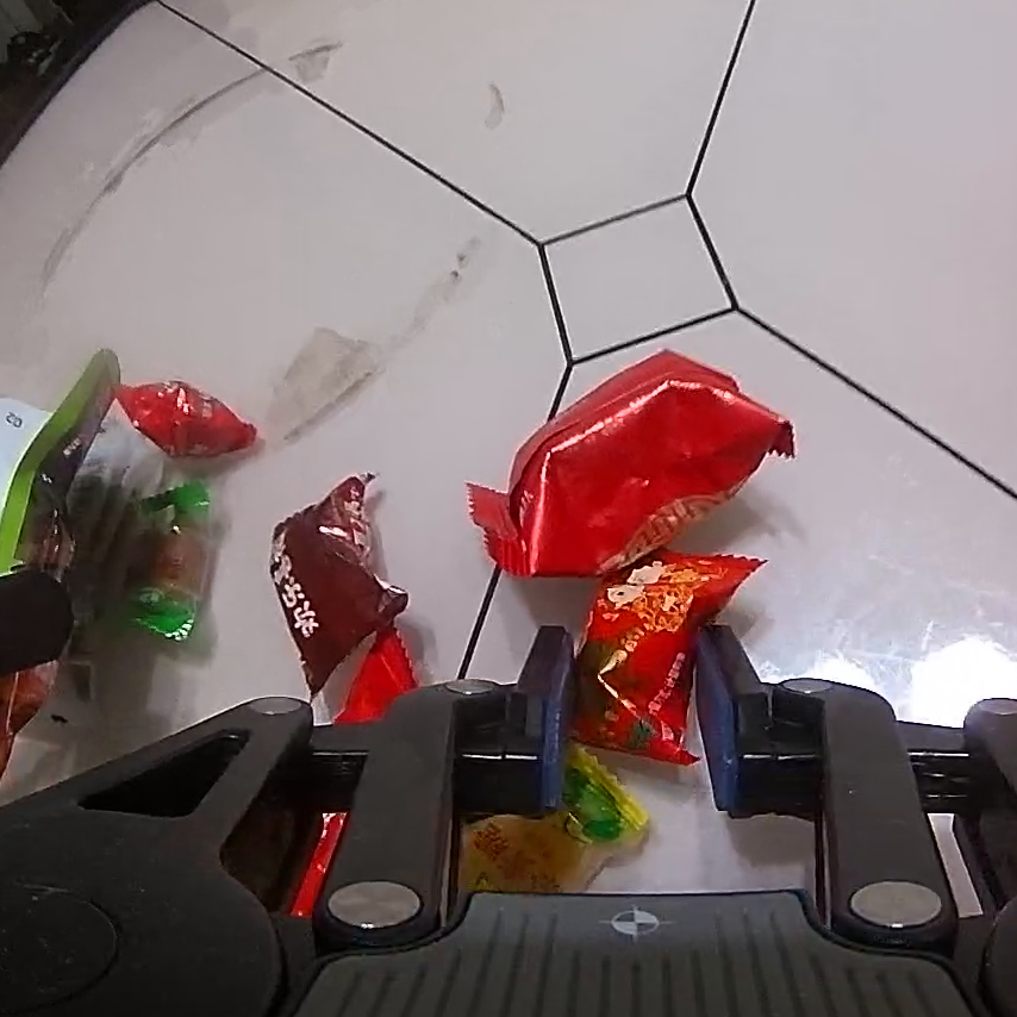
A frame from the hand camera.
Query: If the small red wrapper at [666, 441] were pushed directly toward the centre of the photo, which way would it move in the image, left or right?
Result: left
Query: Coming at the small red wrapper at [666, 441] from the side opposite the small red packet at [182, 419]: is that the left or right in the camera image?
Result: right
